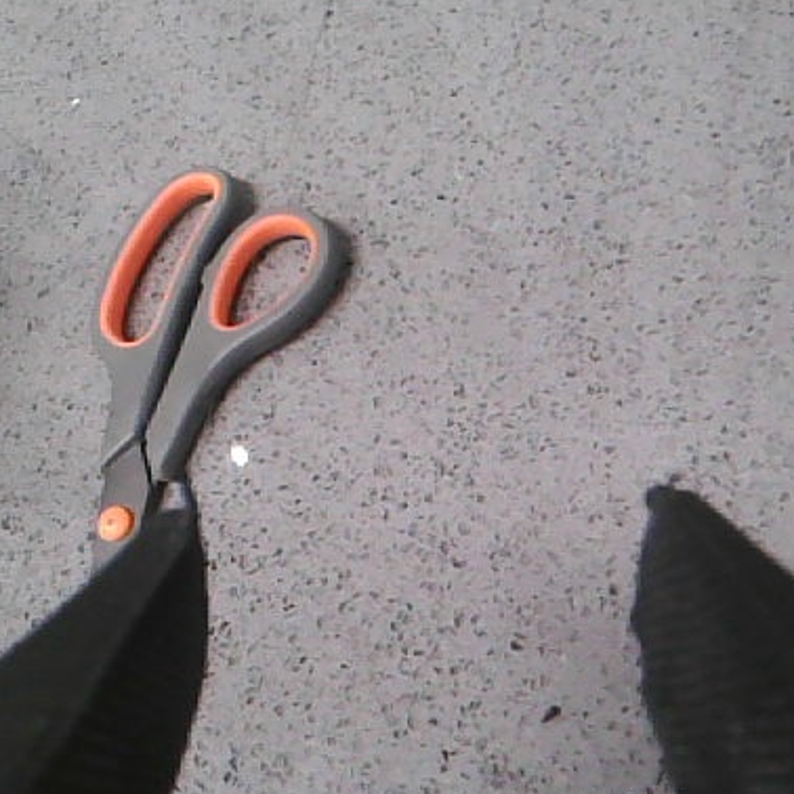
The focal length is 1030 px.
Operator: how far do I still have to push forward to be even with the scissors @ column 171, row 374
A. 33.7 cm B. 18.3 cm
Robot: B
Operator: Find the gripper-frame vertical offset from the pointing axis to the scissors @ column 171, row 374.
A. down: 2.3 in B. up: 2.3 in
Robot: A
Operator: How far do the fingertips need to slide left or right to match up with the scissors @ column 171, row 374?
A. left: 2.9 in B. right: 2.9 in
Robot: A
